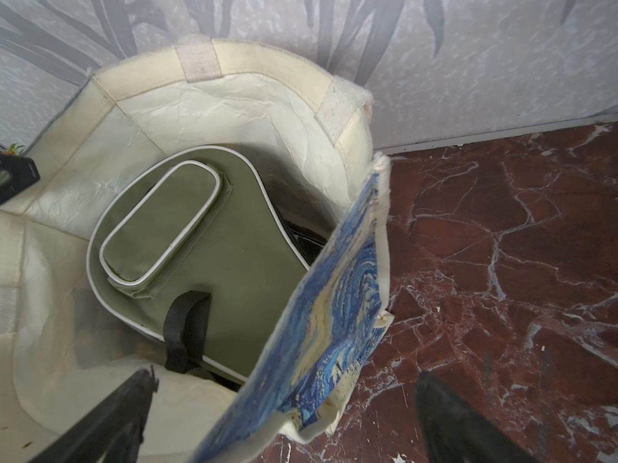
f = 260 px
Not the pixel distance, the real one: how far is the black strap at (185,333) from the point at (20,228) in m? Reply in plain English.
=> Approximately 0.176 m.
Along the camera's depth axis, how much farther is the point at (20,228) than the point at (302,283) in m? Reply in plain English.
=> Just about 0.100 m.
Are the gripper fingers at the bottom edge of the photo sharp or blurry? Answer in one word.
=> Blurry
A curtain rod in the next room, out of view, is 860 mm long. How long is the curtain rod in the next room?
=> The curtain rod is 860 mm long.
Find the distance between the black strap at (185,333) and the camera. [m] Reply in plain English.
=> 0.211 m.
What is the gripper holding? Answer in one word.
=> Nothing
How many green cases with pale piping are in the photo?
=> Just one
